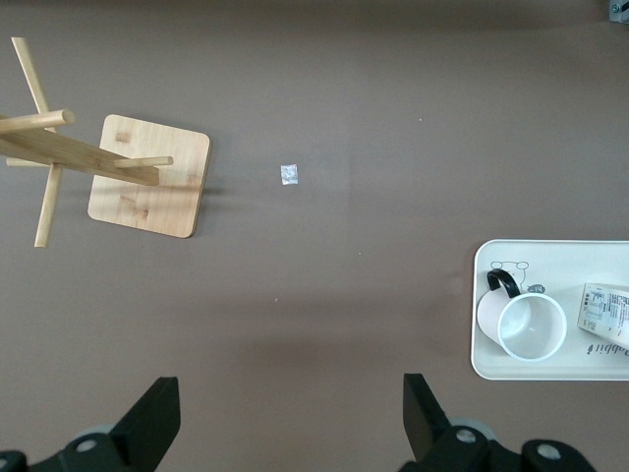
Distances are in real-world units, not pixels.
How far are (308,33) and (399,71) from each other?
0.15 meters

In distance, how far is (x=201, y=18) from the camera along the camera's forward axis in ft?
1.86

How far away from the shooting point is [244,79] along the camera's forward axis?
0.57m

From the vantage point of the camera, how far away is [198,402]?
0.60m

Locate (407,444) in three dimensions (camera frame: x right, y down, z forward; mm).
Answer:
(143, 326, 602)

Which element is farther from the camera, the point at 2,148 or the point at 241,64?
the point at 241,64

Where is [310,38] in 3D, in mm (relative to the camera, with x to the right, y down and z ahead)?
(-11, -304, 571)

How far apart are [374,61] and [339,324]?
15.93 inches

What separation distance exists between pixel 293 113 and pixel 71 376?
535 millimetres

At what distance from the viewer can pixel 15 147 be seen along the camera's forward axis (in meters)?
0.29

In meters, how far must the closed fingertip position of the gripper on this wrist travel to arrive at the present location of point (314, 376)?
0.46

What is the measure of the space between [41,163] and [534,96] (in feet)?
2.12

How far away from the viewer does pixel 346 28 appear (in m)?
0.57

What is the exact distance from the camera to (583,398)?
1.978 feet

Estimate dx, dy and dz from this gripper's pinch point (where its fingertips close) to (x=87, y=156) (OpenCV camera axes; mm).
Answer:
(-226, -148, 225)

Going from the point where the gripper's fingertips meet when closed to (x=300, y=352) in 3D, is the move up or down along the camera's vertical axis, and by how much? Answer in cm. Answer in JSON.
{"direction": "down", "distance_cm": 11.3}

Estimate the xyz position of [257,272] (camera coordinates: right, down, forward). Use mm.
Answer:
(-93, 50, 587)

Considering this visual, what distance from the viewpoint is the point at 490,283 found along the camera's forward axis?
57.4cm

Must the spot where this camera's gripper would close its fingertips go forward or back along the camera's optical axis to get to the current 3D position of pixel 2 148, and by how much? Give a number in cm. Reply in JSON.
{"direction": "forward", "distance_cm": 12.2}

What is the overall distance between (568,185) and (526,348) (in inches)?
10.25

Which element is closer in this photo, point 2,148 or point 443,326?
point 2,148

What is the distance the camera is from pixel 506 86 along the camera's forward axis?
57.8 centimetres

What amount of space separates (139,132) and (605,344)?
0.80 metres

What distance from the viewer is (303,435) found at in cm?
60.0

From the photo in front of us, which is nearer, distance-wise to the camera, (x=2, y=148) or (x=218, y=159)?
(x=2, y=148)
